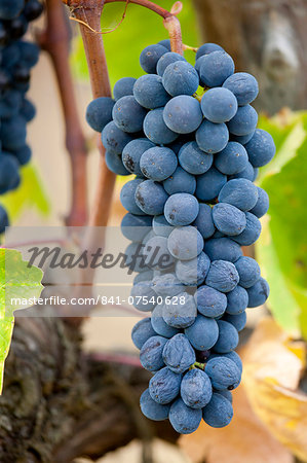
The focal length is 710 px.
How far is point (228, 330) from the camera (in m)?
0.279
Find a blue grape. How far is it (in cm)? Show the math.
Location: (183, 114)
Edge pixels: (171, 98), (195, 130)
Apparent size = √((195 − 171)² + (130 − 98)²) = 40 px
Real size ≈ 1.5 cm
Distance = focal length × real size ÷ apparent size = 710 × 1.5 ÷ 40 = 26.6 cm
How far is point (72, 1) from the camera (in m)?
0.288
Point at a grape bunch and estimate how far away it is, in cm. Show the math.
Location: (188, 222)
Edge pixels: (166, 40), (197, 426)
Apparent size = √((197 − 166)² + (426 − 40)²) = 387 px
Real size ≈ 15.0 cm
Distance = focal length × real size ÷ apparent size = 710 × 15.0 ÷ 387 = 27.5 cm
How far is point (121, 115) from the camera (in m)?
0.281
